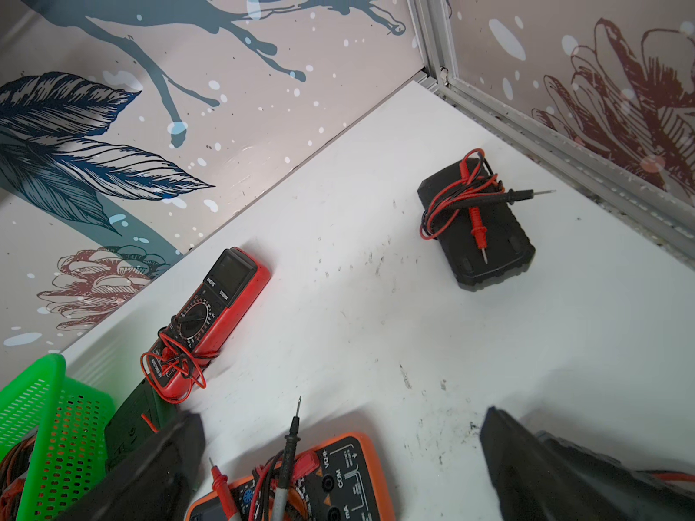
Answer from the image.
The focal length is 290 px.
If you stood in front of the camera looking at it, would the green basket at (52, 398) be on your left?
no
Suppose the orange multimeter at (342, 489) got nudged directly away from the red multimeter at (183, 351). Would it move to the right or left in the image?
right
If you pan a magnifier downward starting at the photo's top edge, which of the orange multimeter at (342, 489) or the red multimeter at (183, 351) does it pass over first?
the red multimeter
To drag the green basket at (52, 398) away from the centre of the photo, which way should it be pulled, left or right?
left
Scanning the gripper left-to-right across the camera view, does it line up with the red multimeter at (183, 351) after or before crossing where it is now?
before
